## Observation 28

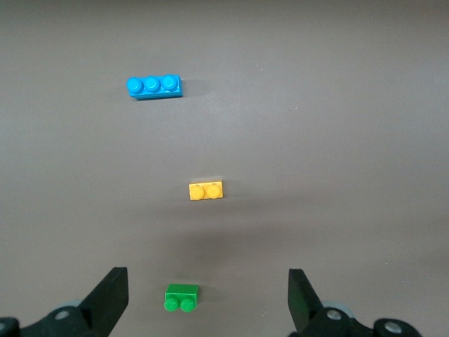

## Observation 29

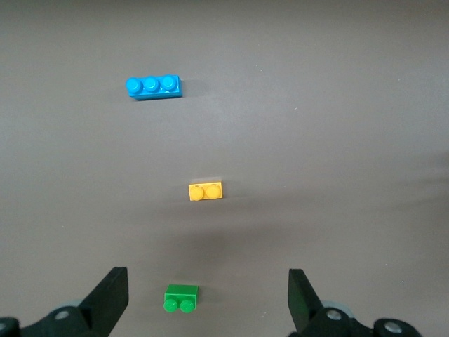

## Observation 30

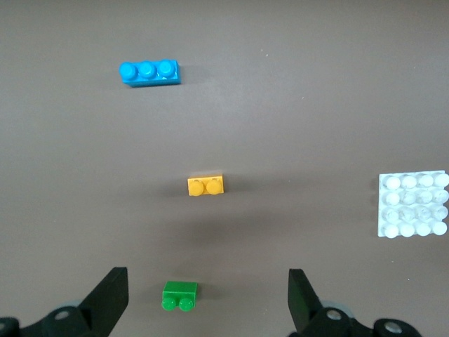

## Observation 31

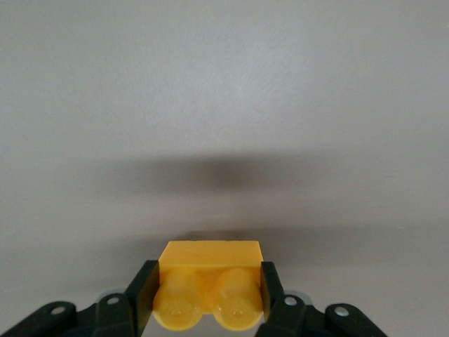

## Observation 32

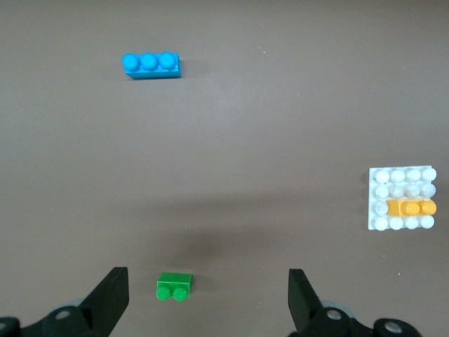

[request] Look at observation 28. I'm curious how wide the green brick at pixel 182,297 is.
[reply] 6.3 centimeters
